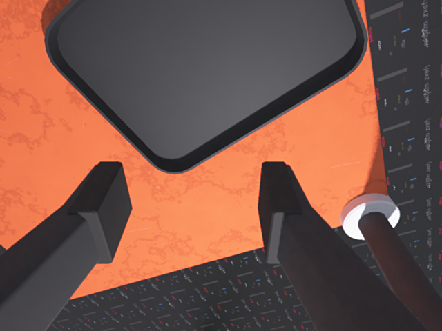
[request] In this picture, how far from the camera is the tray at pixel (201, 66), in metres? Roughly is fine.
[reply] 0.35 metres
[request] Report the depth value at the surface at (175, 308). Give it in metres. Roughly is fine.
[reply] 2.26 metres
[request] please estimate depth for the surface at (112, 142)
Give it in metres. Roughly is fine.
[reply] 0.41 metres
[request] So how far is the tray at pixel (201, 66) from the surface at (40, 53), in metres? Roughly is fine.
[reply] 0.19 metres
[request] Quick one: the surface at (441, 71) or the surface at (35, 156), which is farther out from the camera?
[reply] The surface at (441, 71)
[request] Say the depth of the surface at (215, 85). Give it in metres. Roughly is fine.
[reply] 0.36 metres
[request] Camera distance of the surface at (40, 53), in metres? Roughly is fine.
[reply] 0.34 metres
